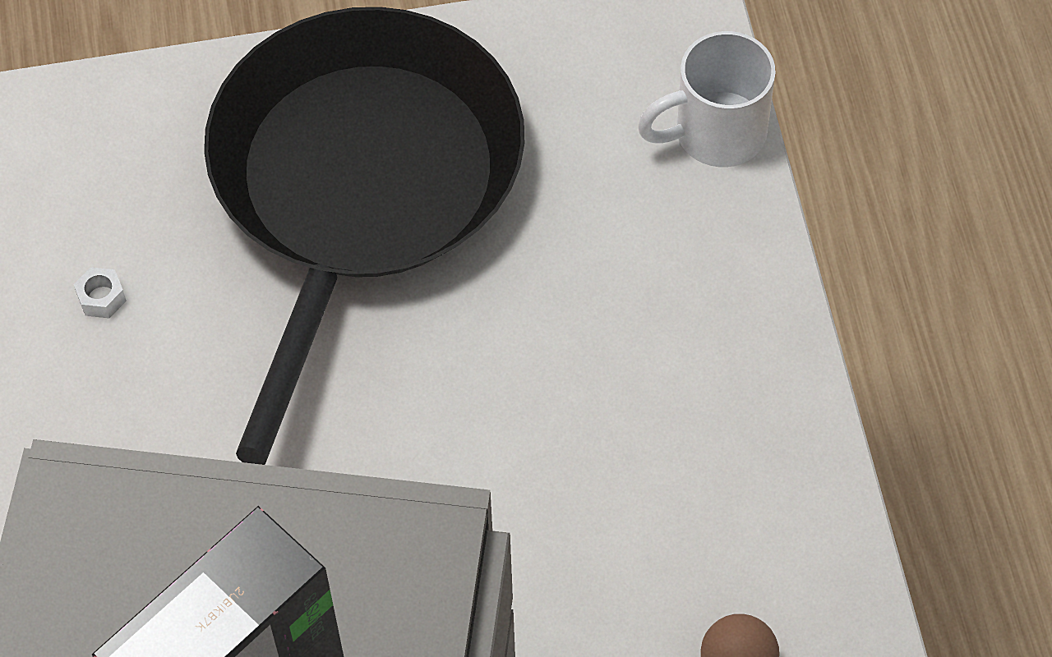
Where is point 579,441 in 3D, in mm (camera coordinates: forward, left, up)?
(1756, -39, -81)

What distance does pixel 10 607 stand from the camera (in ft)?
3.829

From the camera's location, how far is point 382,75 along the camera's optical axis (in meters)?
1.909

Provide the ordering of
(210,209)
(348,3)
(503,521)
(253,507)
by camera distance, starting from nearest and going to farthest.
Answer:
(253,507) → (503,521) → (210,209) → (348,3)

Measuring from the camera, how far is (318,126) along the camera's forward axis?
6.188 feet

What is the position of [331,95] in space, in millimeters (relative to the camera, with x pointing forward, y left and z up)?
(1900, 151, 181)

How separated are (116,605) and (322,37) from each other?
0.812 metres

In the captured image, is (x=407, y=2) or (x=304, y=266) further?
(x=407, y=2)

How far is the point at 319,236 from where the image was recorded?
6.030ft

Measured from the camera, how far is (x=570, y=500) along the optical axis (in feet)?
5.685

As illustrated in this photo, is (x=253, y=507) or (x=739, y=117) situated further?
(x=739, y=117)

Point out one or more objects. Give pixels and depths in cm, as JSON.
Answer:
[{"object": "nut", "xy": [95, 282], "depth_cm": 181.6}]

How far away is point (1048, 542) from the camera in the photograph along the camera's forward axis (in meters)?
2.709

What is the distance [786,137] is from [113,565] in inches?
74.89

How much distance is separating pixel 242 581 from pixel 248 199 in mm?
910

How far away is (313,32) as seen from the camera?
1891 mm

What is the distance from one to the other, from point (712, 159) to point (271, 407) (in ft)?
1.322

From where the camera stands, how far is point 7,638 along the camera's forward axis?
1159 millimetres
